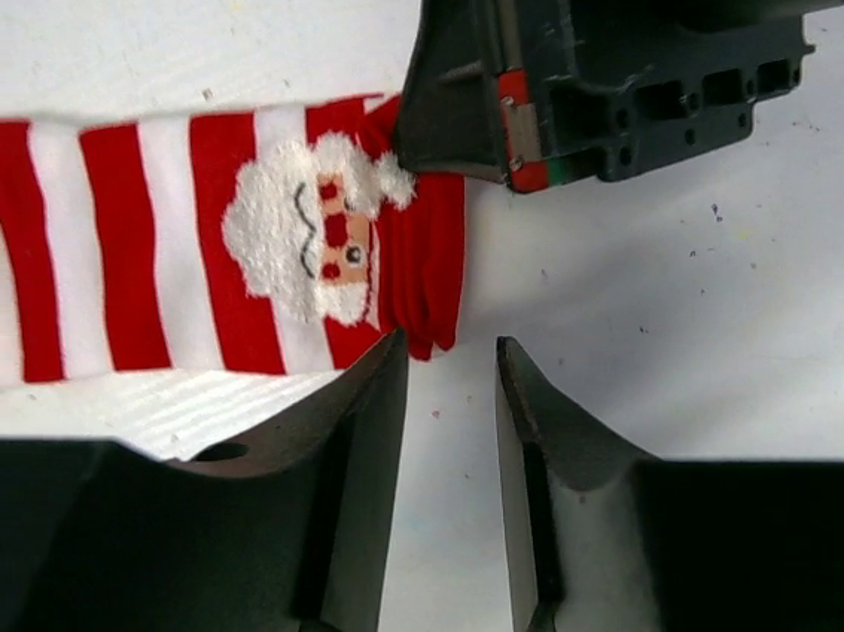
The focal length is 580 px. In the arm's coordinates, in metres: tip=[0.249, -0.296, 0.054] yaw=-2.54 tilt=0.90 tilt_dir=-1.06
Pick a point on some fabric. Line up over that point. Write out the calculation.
Fabric: pixel (262, 238)
Going straight down, the gripper lands at: (443, 335)
Error right in the picture ≈ -0.058 m
Error up in the picture ≈ 0.030 m
Picture right, in the arm's axes = (cos(yaw), sin(yaw)) = (cos(-2.54), sin(-2.54)) = (-0.824, -0.566)
Picture up, in the arm's axes = (-sin(yaw), cos(yaw)) = (0.566, -0.824)
Move = error right × picture right + error up × picture up = -0.058 × (-0.824, -0.566) + 0.030 × (0.566, -0.824) = (0.065, 0.008) m
Goal = tip + move = (0.249, -0.296) + (0.065, 0.008) = (0.314, -0.288) m
Distance to move = √(0.065² + 0.008²) = 0.065 m
Already lined up (within 0.02 m)? 0.065 ≥ 0.02, so no
